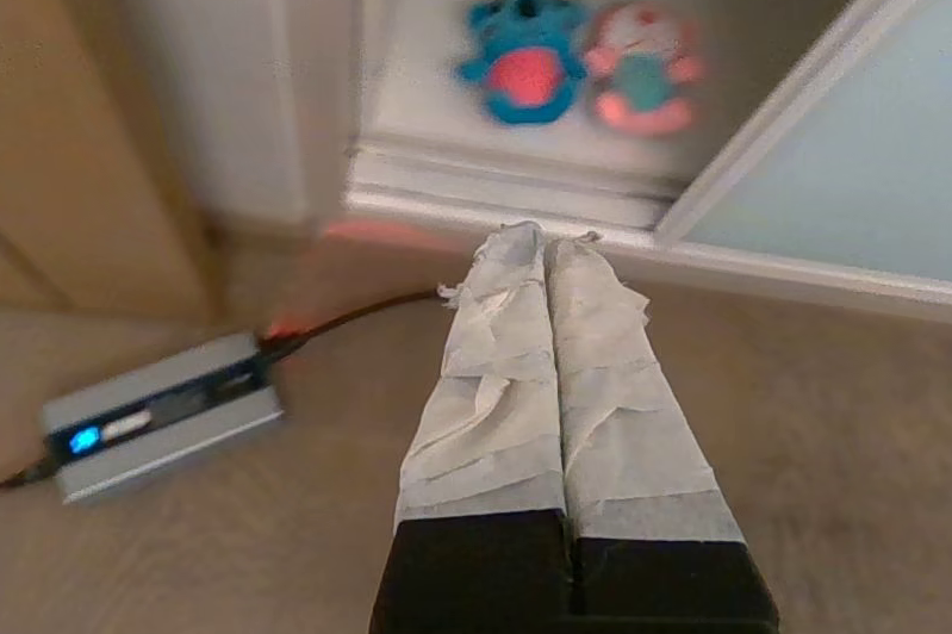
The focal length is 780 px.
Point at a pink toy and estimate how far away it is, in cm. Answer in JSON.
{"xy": [639, 58], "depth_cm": 92.5}
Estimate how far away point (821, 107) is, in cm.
65.9
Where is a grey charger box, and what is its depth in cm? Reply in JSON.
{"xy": [168, 410], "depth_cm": 80.3}
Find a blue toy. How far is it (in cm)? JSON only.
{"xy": [528, 73], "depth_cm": 89.3}
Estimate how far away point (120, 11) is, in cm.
57.7
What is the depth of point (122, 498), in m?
0.816
